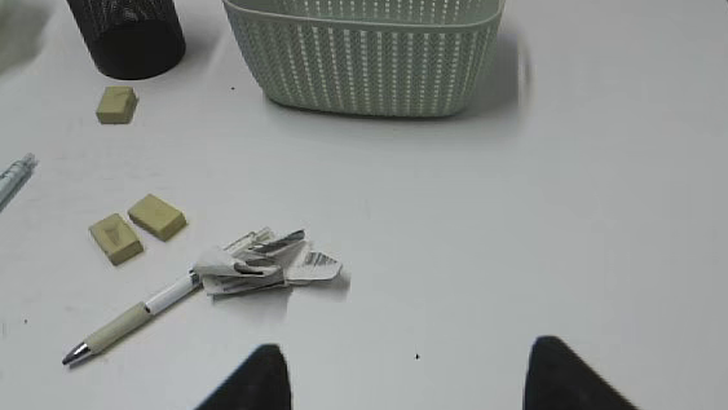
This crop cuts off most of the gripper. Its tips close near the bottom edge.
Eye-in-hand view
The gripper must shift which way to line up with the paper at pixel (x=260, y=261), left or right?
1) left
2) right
1) left

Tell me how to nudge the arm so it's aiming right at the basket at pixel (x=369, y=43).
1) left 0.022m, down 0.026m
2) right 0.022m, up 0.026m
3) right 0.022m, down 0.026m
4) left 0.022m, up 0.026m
4) left 0.022m, up 0.026m

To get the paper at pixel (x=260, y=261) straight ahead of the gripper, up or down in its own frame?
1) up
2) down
2) down

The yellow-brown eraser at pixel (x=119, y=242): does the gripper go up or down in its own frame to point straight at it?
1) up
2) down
2) down

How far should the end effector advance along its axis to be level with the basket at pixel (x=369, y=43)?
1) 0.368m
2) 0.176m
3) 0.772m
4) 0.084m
1) 0.368m

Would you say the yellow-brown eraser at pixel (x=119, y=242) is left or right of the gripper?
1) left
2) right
1) left

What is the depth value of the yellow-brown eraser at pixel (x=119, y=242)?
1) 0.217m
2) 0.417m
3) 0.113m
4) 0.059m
2) 0.417m

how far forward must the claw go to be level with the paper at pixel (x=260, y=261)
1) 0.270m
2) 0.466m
1) 0.270m

